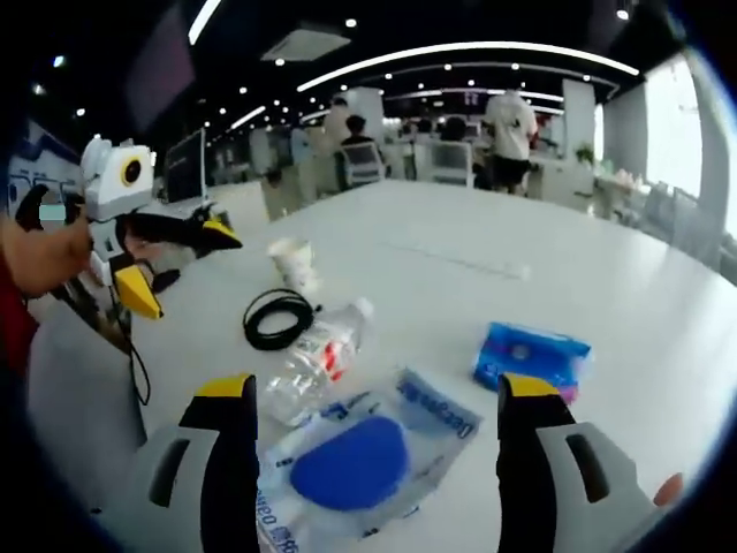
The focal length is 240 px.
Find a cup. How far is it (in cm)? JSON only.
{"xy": [293, 254], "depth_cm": 35.8}
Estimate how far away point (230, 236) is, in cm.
21.5
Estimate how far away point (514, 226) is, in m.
0.566
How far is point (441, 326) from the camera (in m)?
0.304
